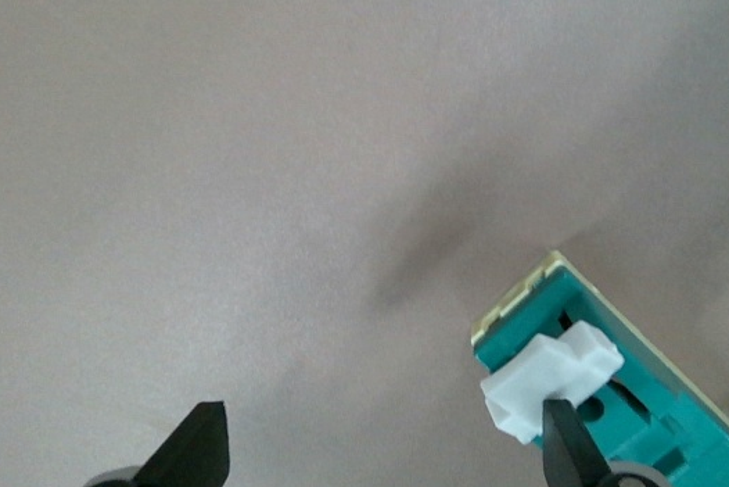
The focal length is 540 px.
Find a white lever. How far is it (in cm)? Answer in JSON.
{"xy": [549, 382], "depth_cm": 15.2}
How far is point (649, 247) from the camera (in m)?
0.191
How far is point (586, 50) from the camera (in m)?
0.181
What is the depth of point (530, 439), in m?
0.159
